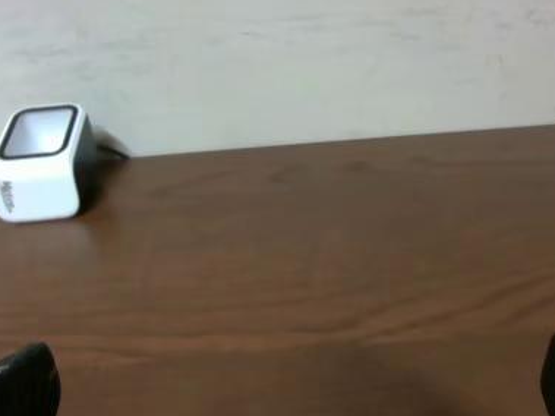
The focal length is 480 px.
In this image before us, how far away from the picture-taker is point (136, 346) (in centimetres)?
32.5

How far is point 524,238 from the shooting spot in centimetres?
38.2

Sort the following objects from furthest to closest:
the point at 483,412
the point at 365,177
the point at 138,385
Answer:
1. the point at 365,177
2. the point at 138,385
3. the point at 483,412

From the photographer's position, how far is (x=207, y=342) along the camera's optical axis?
12.64 inches

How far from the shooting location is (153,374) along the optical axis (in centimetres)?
30.3

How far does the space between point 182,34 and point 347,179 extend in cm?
24.5

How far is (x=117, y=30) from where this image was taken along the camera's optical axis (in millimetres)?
531

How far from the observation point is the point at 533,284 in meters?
0.333

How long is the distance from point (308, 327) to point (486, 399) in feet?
0.385

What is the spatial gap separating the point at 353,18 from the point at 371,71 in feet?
0.205

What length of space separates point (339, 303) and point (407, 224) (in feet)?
0.383

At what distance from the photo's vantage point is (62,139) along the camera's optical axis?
487mm

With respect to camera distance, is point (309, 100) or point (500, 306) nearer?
point (500, 306)

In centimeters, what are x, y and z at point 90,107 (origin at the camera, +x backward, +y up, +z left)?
(-57.5, 12.0, 22.4)

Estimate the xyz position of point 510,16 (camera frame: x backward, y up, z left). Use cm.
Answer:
(-51.8, 21.3, -25.9)

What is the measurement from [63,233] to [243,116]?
243 mm

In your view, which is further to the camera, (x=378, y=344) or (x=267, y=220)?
(x=267, y=220)

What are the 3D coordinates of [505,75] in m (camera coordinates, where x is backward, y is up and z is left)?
(-0.550, 0.156, -0.269)

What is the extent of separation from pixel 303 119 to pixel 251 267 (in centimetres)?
25.3

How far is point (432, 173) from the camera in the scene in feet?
1.614

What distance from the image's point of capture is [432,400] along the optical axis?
0.263 meters

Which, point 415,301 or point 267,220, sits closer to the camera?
point 415,301

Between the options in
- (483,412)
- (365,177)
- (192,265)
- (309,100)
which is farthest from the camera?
(309,100)
